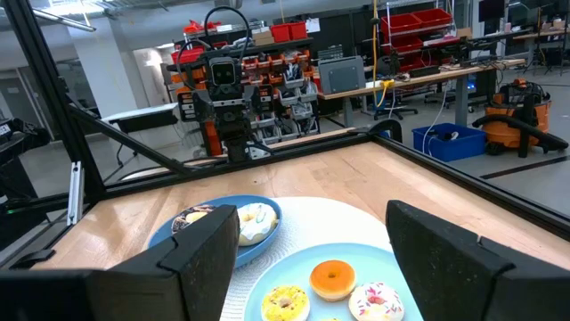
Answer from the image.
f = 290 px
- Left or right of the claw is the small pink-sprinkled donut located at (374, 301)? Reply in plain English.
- Easy: right.
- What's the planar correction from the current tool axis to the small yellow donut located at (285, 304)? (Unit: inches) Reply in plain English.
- It's 0.4 inches to the left and 7.0 inches down.
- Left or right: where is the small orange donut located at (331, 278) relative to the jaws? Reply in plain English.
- Going by the photo, right.
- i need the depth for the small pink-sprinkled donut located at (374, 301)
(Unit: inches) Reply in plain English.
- Close to 10.7 inches.
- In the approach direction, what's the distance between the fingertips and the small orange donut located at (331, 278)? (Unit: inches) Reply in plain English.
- Around 5.8 inches to go.
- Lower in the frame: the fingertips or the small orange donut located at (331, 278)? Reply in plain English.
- In the frame, the small orange donut located at (331, 278) appears lower than the fingertips.
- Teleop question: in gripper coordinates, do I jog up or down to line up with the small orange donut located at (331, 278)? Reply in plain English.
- Move down.
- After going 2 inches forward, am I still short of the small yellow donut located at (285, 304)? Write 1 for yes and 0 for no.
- 1
